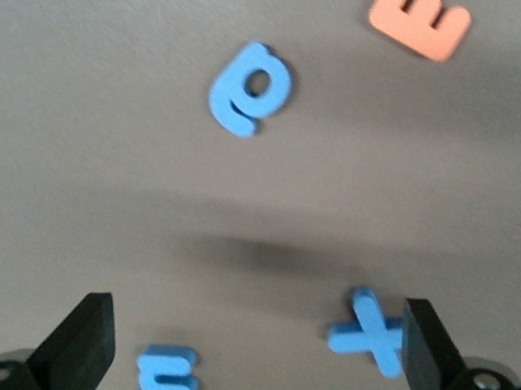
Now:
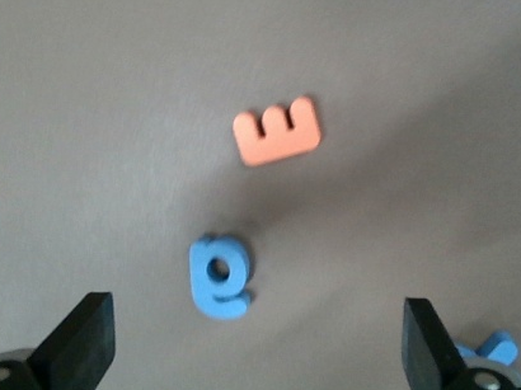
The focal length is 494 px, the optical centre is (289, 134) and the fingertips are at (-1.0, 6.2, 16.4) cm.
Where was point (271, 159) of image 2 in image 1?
[391, 36]
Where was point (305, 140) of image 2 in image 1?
[434, 47]
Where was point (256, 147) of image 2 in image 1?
[389, 14]
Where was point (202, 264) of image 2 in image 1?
[246, 67]
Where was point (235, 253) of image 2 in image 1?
[283, 83]
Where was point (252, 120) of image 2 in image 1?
out of view
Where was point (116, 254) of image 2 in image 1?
out of view
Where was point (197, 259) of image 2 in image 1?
[246, 60]
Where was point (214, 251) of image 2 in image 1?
[269, 66]
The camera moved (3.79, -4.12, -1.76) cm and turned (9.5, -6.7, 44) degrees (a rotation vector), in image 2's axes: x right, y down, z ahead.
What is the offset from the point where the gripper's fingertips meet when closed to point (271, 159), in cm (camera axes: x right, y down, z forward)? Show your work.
Match in image 1: (391, 36)
Lens distortion: small
Without the rotation = (391, 36) rotated by (-9.5, 6.7, -44) degrees = (376, 47)
Disparity in y = 47 − 159 = -112 px
Pixels from centre = 47 − 134 = -87 px
Depth = (focal length × move down − pixels from centre × move ahead) / disparity = (494 × (-4.12) − (-87) × (-1.76)) / (-112) = (-2035.28 − 153.12) / (-112) = -2188.4 / (-112) = 19.5 cm
Right of the camera = (x − centre x) × depth / focal length = (271 − 289) × 19.5 / 494 = -0.7 cm
Down from the camera = (y − centre y) × depth / focal length = (159 − 134) × 19.5 / 494 = 1.0 cm
Offset = (right, down, depth) − fingertips = (-0.7, 1.0, 19.5) − (-1.0, 6.2, 16.4) = (0.3, -5.2, 3.1) cm
Between the fingers? no
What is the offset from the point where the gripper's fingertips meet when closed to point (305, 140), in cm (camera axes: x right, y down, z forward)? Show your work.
Match in image 1: (434, 47)
Lens distortion: small
Without the rotation = (434, 47) rotated by (-9.5, 6.7, -44) degrees = (415, 24)
Disparity in y = 24 − 140 = -116 px
Pixels from centre = 24 − 134 = -110 px
Depth = (focal length × move down − pixels from centre × move ahead) / disparity = (494 × (-4.12) − (-110) × (-1.76)) / (-116) = (-2035.28 − 193.6) / (-116) = -2228.88 / (-116) = 19.2 cm
Right of the camera = (x − centre x) × depth / focal length = (305 − 289) × 19.2 / 494 = 0.6 cm
Down from the camera = (y − centre y) × depth / focal length = (140 − 134) × 19.2 / 494 = 0.2 cm
Offset = (right, down, depth) − fingertips = (0.6, 0.2, 19.2) − (-1.0, 6.2, 16.4) = (1.6, -6.0, 2.8) cm
Between the fingers? no
